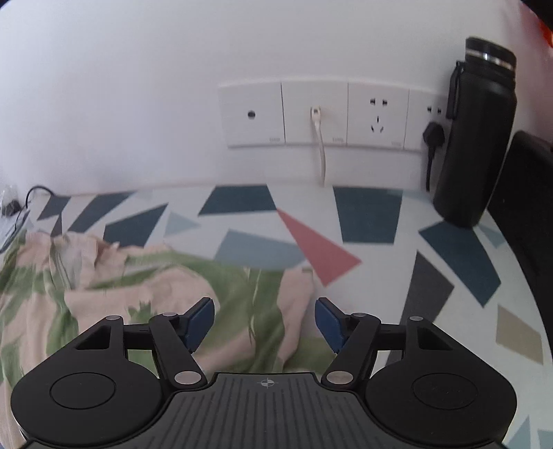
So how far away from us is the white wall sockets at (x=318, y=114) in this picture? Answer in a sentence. Along the camera's viewing axis, the white wall sockets at (x=318, y=114) are 29.8 cm out.
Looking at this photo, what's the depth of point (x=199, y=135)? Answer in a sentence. The distance from the camera to point (x=199, y=135) comes out to 35.3 cm.
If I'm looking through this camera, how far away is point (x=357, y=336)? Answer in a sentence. Point (x=357, y=336) is at a depth of 7.7 cm.
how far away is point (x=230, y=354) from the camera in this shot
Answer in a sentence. Along the camera's viewing axis, point (x=230, y=354) is 18.9 cm out.
